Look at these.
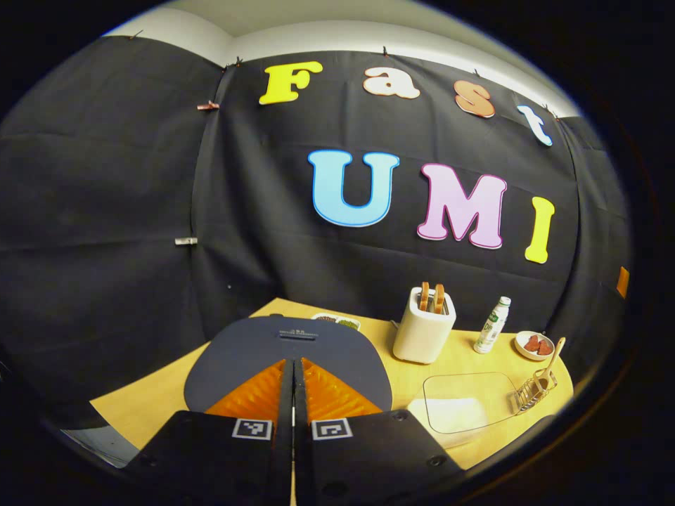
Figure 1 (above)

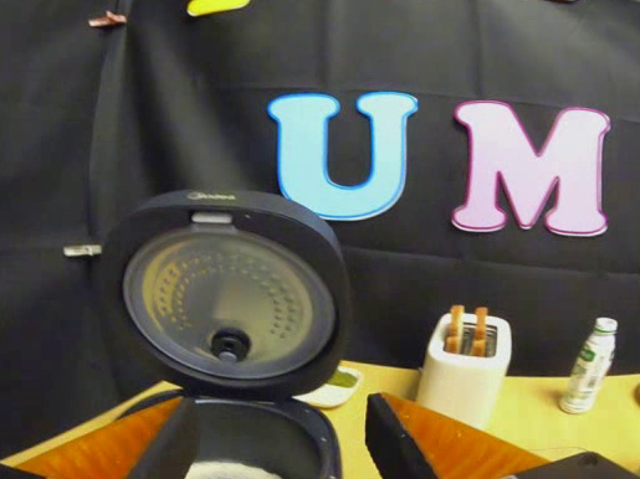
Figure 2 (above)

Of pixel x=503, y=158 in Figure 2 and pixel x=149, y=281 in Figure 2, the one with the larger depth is pixel x=503, y=158 in Figure 2.
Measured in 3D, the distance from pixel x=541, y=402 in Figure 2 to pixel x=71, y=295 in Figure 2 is 112.5 centimeters.
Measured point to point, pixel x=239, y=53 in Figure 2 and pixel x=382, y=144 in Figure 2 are 43.7 centimeters apart.
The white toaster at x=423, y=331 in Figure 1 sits 48.1 centimeters from the camera.
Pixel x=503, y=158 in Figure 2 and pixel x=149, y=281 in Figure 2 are 72.5 centimeters apart.
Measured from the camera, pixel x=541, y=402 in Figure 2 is 60.7 centimeters away.
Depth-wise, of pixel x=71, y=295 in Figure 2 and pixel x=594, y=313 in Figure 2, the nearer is pixel x=594, y=313 in Figure 2.
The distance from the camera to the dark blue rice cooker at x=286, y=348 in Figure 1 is 23.1 centimeters.
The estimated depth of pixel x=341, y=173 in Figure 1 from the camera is 76.2 centimeters.
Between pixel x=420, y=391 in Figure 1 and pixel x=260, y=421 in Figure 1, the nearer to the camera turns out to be pixel x=260, y=421 in Figure 1.
